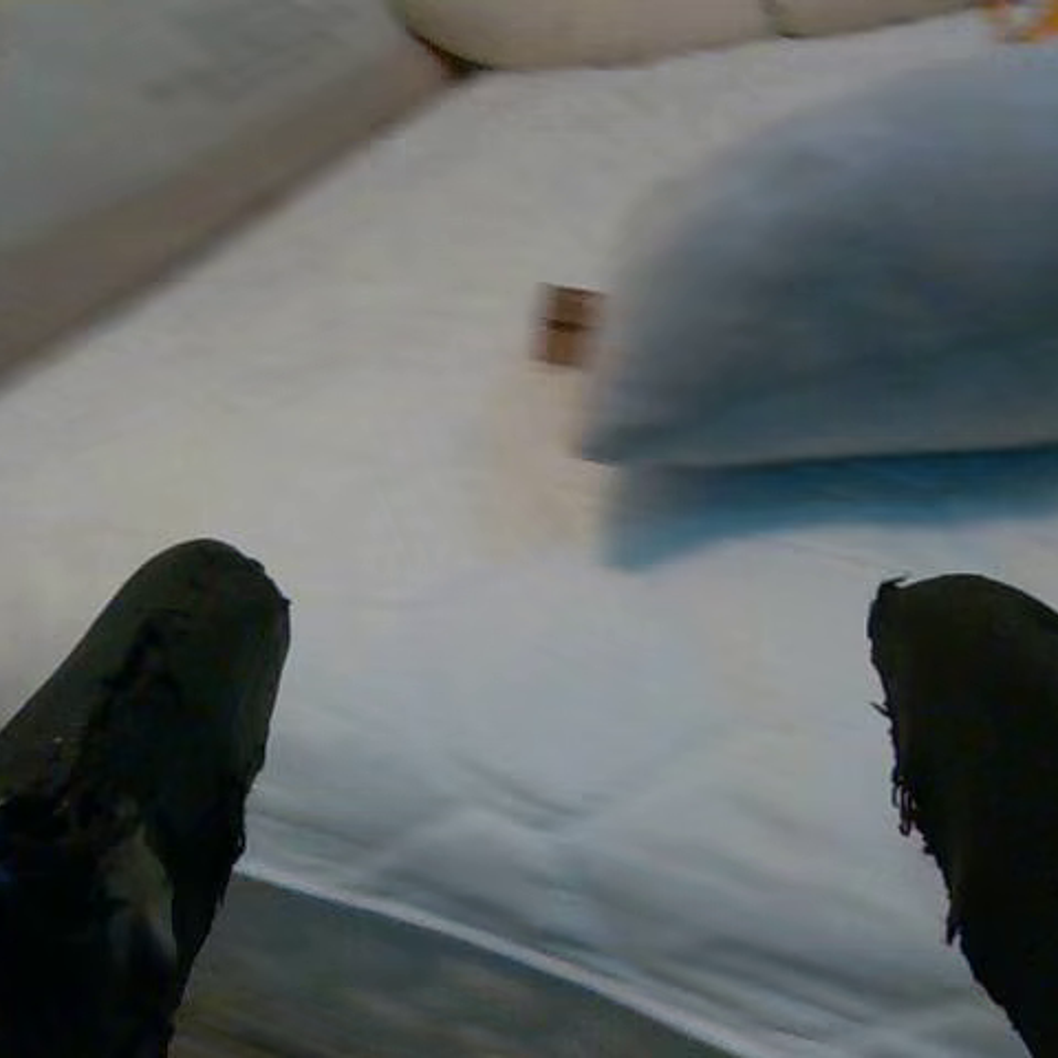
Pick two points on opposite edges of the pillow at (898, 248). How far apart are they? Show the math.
Physical size ≈ 14.9 cm
Edge pixels: (879, 89), (924, 449)
Size in the image = √((924 - 879)² + (449 - 89)²) = 363 px
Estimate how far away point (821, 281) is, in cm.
33.2
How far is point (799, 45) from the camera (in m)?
1.046
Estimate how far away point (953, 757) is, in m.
0.084
